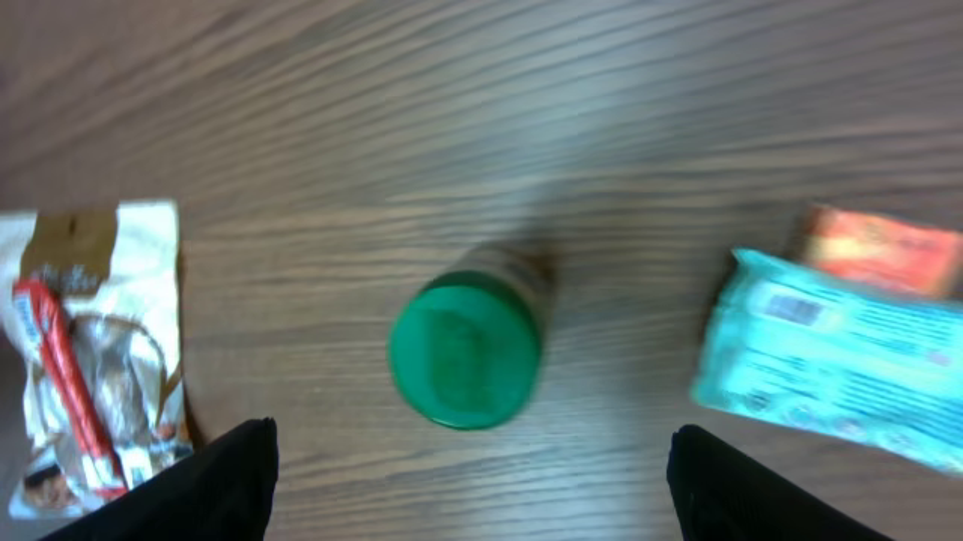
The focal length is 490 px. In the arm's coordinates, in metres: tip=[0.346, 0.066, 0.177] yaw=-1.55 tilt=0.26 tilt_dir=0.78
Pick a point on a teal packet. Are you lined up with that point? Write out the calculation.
Teal packet: pixel (834, 359)
Where the gripper would land: (518, 321)
Offset right in the image ≈ 0.136 m
Offset up in the image ≈ -0.035 m
Image right, in the arm's axes = (cos(yaw), sin(yaw)) = (cos(-1.55), sin(-1.55)) = (0.021, -1.000)
Image up, in the arm's axes = (-sin(yaw), cos(yaw)) = (1.000, 0.021)
Move = offset right · image right + offset up · image up = 0.136 · (0.021, -1.000) + (-0.035) · (1.000, 0.021) = (-0.032, -0.137) m
Goal = tip + move = (0.346, 0.066) + (-0.032, -0.137) = (0.314, -0.071) m
Length of the move = √((-0.032)² + (-0.137)²) = 0.141 m
Lined up (within 0.02 m)? 0.141 ≥ 0.02, so no
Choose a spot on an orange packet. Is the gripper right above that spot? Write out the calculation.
Orange packet: pixel (884, 253)
Where the gripper would land: (518, 321)
Offset right in the image ≈ 0.155 m
Offset up in the image ≈ 0.013 m
Image right, in the arm's axes = (cos(yaw), sin(yaw)) = (cos(-1.55), sin(-1.55)) = (0.021, -1.000)
Image up, in the arm's axes = (-sin(yaw), cos(yaw)) = (1.000, 0.021)
Move = offset right · image right + offset up · image up = 0.155 · (0.021, -1.000) + 0.013 · (1.000, 0.021) = (0.016, -0.155) m
Goal = tip + move = (0.346, 0.066) + (0.016, -0.155) = (0.362, -0.089) m
Length of the move = √(0.016² + (-0.155)²) = 0.156 m
Lined up (within 0.02 m)? 0.156 ≥ 0.02, so no
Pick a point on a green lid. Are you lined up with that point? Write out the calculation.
Green lid: pixel (467, 343)
Where the gripper would land: (518, 321)
Offset right in the image ≈ -0.016 m
Offset up in the image ≈ -0.007 m
Image right, in the arm's axes = (cos(yaw), sin(yaw)) = (cos(-1.55), sin(-1.55)) = (0.021, -1.000)
Image up, in the arm's axes = (-sin(yaw), cos(yaw)) = (1.000, 0.021)
Move = offset right · image right + offset up · image up = -0.016 · (0.021, -1.000) + (-0.007) · (1.000, 0.021) = (-0.007, 0.016) m
Goal = tip + move = (0.346, 0.066) + (-0.007, 0.016) = (0.339, 0.082) m
Length of the move = √((-0.007)² + 0.016²) = 0.017 m
Lined up (within 0.02 m)? 0.017 < 0.02, so yes
